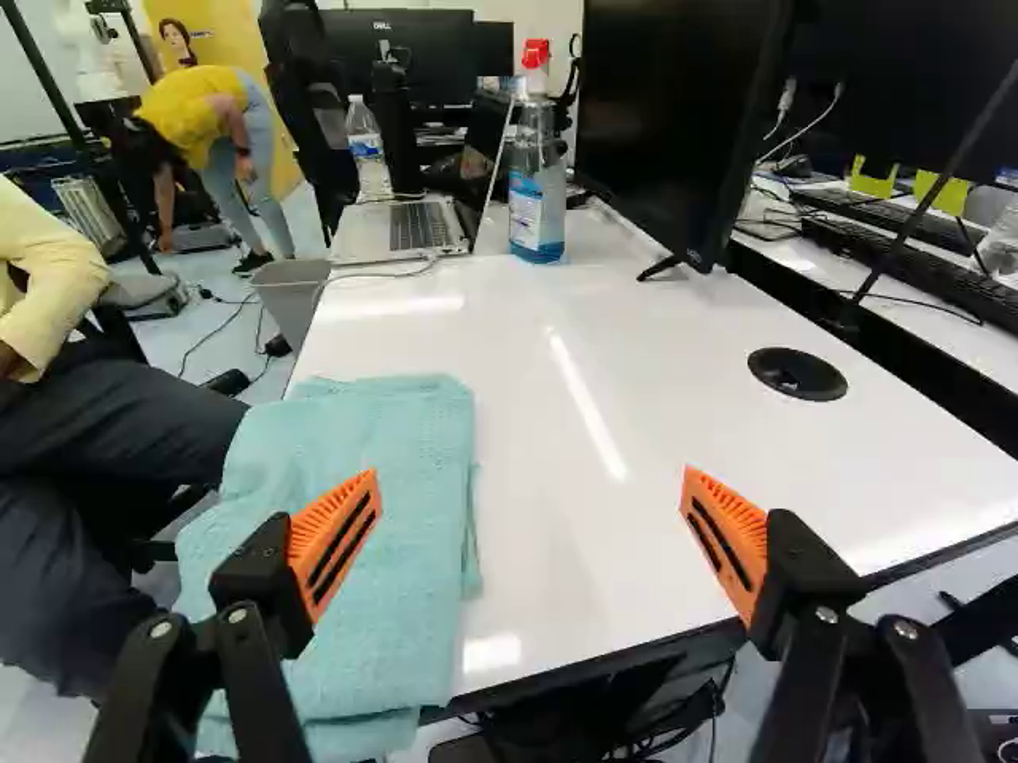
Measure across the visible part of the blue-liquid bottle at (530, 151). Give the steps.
Actual size ~ 6.2 cm
Edges: (512, 151), (557, 151)
Apparent size = 557 - 512 = 45 px
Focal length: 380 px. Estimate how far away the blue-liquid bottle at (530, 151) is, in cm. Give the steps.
Depth = focal length * actual size / apparent size = 380 * 6.2 / 45 = 52.4 cm
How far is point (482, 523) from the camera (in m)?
0.251
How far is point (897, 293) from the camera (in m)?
0.504
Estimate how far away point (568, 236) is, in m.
0.699
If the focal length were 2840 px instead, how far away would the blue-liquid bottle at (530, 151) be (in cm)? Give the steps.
Depth = focal length * actual size / apparent size = 2840 * 6.2 / 45 = 391.3 cm
